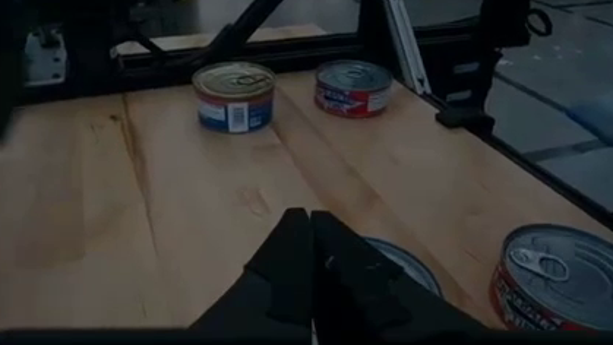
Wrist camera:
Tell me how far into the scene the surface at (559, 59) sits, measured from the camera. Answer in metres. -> 3.274 m, roughly.
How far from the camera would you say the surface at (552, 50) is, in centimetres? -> 344.7 cm.
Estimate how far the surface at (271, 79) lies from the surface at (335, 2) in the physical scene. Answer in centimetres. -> Roughly 314.0 cm.
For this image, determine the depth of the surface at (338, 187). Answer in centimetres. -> About 41.1 cm.
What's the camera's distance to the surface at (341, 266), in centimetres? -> Somewhere near 7.8 cm.
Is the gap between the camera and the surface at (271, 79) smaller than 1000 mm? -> yes
